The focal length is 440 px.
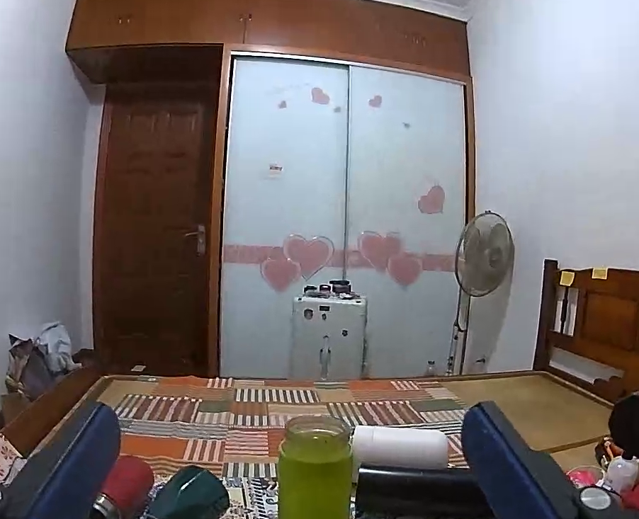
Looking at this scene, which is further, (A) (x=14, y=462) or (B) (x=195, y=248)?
(B) (x=195, y=248)

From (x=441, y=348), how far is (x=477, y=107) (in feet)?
5.024

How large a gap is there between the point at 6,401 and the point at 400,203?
93.25 inches

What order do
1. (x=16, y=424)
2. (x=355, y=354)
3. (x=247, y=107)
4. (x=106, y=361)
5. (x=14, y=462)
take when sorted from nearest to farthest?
1. (x=14, y=462)
2. (x=16, y=424)
3. (x=355, y=354)
4. (x=247, y=107)
5. (x=106, y=361)

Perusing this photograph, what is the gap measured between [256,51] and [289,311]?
1.533 meters

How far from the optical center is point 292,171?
2444 mm

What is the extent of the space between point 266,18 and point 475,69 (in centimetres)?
135.2

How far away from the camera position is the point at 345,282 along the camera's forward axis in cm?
229.7

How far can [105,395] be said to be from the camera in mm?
1278

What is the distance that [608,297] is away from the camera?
144.4 cm

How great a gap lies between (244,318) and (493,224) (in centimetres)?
143.7

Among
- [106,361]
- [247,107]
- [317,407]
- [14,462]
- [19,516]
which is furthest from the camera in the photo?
[106,361]

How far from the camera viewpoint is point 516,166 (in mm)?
2154

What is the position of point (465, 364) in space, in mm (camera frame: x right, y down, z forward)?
(886, 621, 2480)

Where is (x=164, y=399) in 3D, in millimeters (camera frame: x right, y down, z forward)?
(-504, 457, 1311)

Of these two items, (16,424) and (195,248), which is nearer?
(16,424)

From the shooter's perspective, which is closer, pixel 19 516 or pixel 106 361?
pixel 19 516

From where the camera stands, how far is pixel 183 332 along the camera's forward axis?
290.6 centimetres

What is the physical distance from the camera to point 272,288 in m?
2.434

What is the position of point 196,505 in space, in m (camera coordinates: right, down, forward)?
(-0.127, 0.259, 0.392)

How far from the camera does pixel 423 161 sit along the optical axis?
2563mm

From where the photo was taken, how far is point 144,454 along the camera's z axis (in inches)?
36.46

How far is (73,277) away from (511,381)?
269.6cm
